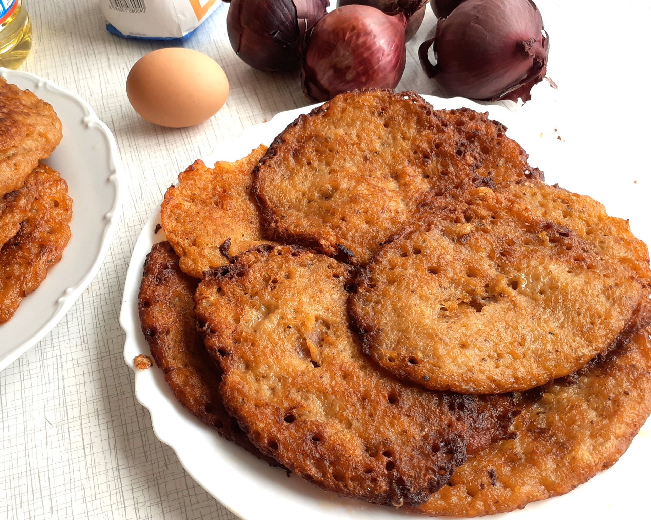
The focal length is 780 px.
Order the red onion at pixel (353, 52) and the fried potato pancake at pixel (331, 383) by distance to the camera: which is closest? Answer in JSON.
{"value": "fried potato pancake"}

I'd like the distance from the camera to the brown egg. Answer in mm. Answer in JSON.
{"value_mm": 437}

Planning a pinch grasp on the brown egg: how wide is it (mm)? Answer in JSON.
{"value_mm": 45}

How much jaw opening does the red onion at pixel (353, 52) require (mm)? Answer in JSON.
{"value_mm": 64}

